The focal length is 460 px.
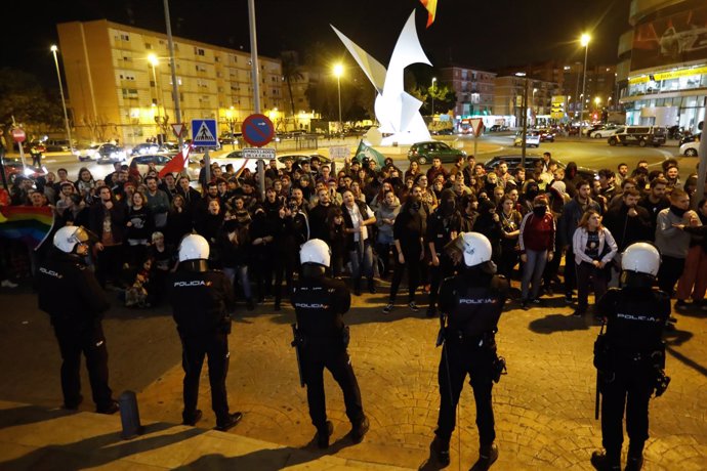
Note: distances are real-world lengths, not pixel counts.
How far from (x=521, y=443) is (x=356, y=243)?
4.28m

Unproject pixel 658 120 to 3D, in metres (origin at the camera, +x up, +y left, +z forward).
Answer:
(12.88, -34.06, 51.12)

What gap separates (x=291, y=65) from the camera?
7762cm

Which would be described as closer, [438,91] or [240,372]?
[240,372]

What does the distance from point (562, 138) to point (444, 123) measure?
1937 centimetres

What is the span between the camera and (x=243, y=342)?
233 inches

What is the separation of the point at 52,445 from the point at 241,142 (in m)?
36.9

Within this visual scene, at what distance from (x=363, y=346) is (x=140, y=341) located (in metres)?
2.97

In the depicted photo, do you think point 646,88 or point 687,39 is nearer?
point 687,39

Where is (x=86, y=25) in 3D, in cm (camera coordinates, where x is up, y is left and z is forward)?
(2531, 3209, 5500)

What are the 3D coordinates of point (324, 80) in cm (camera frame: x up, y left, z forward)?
(2473, 465, 7288)

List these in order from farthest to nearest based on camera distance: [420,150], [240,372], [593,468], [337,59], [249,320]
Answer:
[337,59] > [420,150] > [249,320] > [240,372] > [593,468]

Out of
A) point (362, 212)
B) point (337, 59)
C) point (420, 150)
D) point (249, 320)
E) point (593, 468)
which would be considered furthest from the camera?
point (337, 59)

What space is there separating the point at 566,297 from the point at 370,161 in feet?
23.4

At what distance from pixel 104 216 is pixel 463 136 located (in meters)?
60.0

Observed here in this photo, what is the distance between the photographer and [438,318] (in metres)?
6.50

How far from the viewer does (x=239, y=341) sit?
19.5 feet

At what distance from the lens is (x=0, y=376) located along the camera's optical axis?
527 cm

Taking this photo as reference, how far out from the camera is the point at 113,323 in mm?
6664

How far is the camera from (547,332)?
19.6ft

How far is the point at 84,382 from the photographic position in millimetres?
5199

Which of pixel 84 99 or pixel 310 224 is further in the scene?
pixel 84 99

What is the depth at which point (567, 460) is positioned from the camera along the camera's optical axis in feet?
12.2
